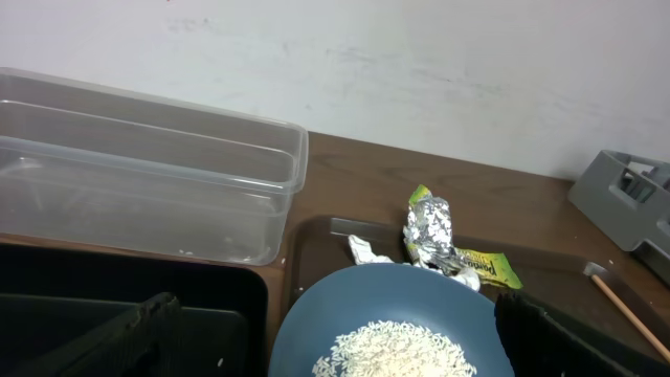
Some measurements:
(1) Given the spot at 147,211 and the spot at 97,40, return the one closer to the camera. Reply in plain English.
Solution: Looking at the spot at 147,211 and the spot at 97,40, the camera sits closer to the spot at 147,211.
(2) Check which of the spot at 549,137 and the spot at 572,25 is farther from the camera. Reply in plain English.
Solution: Given the spot at 549,137 and the spot at 572,25, the farther one from the lens is the spot at 549,137.
(3) Is the camera more than 100 cm away from the spot at 644,17? Yes or no?
Solution: no
(4) Camera distance of the spot at 51,112? Reply in plain English.
Solution: From where the picture was taken, the spot at 51,112 is about 34 cm away.
(5) Along the viewing direction, how far away is the spot at 538,190? Reply in plain English.
Solution: The z-distance from the camera to the spot at 538,190 is 63 cm.
(6) If I drew a straight line from the spot at 147,211 to the spot at 572,25, how long would it be? Reply in plain English.
Solution: The actual distance between the spot at 147,211 and the spot at 572,25 is close to 67 cm.
(7) how far between the spot at 549,137 and the spot at 538,190
Reply in plain English.
Solution: The spot at 538,190 lies at a distance from the spot at 549,137 of about 11 cm.
